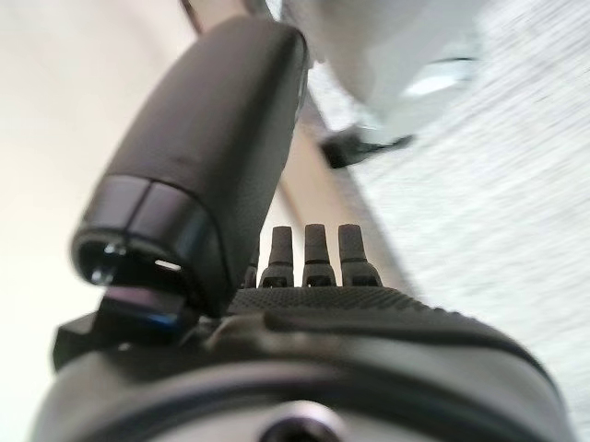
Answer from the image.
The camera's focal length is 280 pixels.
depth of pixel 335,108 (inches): 26.4
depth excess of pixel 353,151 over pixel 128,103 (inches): 12.5
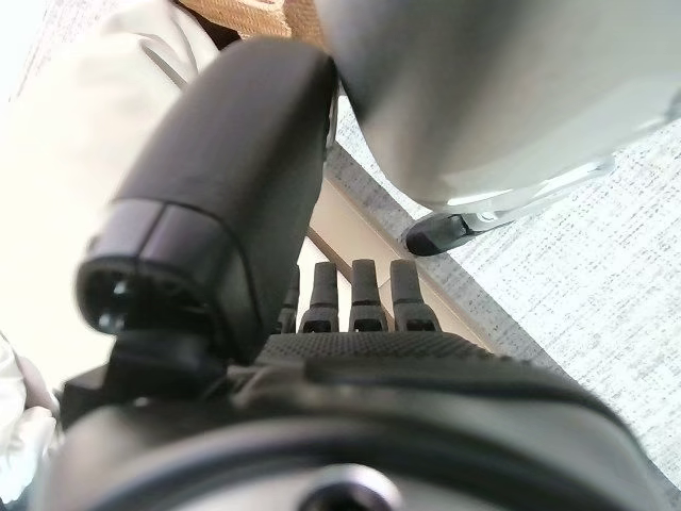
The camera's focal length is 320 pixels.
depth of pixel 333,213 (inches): 19.5
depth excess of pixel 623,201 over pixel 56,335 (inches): 6.6
